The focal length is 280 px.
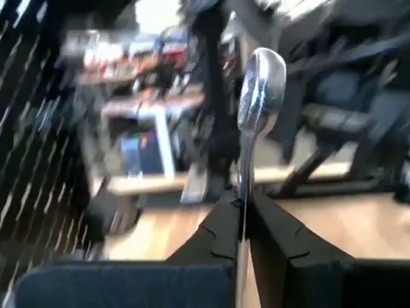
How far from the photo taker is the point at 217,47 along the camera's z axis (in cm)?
49.7

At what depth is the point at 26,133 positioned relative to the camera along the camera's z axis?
0.286m

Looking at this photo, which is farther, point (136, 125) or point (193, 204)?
point (136, 125)

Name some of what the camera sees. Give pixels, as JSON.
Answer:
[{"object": "silver wrench", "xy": [258, 81]}]

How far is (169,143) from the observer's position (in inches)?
95.22

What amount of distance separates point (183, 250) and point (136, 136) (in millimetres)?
2491

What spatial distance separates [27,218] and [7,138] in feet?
0.266

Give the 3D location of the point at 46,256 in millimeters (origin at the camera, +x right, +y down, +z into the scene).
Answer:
(-173, 112, 310)

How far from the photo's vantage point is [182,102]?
2.210 metres

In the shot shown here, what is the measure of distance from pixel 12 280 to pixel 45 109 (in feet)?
0.564

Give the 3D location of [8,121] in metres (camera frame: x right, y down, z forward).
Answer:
(-0.180, -0.029, 0.264)

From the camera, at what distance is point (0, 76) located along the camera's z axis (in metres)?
0.256

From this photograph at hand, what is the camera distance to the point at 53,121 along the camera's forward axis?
0.325 m

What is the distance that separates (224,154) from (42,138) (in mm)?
326

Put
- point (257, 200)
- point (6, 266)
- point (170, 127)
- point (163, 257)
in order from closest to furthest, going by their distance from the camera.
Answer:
1. point (257, 200)
2. point (6, 266)
3. point (163, 257)
4. point (170, 127)

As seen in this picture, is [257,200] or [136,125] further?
[136,125]

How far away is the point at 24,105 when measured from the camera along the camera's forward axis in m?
0.282

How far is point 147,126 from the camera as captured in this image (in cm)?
243.1
